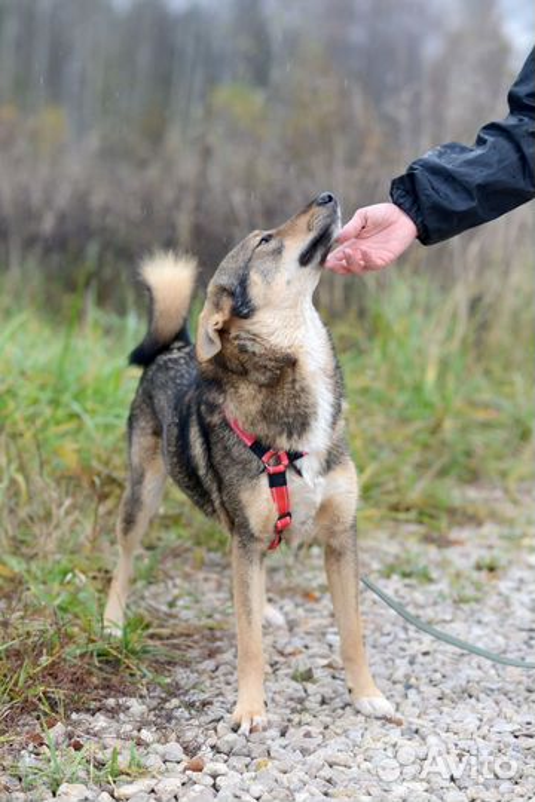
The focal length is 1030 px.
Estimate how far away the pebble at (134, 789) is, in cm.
284.0
